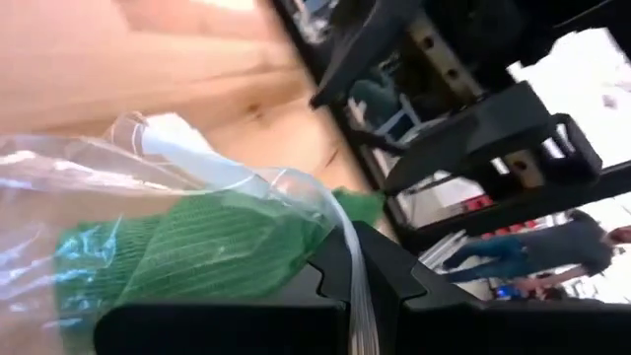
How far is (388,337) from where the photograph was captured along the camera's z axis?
2.59 inches

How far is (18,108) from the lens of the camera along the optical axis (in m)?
0.155

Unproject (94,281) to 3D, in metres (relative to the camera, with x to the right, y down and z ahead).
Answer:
(-0.101, 0.046, 0.143)

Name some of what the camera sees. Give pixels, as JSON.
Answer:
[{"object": "clear wrapper", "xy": [197, 197]}]

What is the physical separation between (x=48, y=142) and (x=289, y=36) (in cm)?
43.2

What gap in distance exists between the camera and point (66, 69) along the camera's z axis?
0.182 meters

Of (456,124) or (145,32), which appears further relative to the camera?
(145,32)

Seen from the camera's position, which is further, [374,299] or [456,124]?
[456,124]

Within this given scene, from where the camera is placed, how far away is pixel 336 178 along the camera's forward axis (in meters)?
0.470

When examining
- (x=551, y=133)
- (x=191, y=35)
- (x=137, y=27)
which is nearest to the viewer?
(x=551, y=133)

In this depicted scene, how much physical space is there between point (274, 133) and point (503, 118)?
0.259m

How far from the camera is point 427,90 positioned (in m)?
0.178

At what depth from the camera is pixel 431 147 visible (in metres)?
0.139

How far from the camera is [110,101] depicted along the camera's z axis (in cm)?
19.9

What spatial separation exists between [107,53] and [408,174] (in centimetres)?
21.1

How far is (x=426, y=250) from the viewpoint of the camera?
0.570 meters

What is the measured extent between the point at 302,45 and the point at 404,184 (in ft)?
1.516

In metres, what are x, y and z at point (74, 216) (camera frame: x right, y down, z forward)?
(-0.119, 0.018, 0.155)
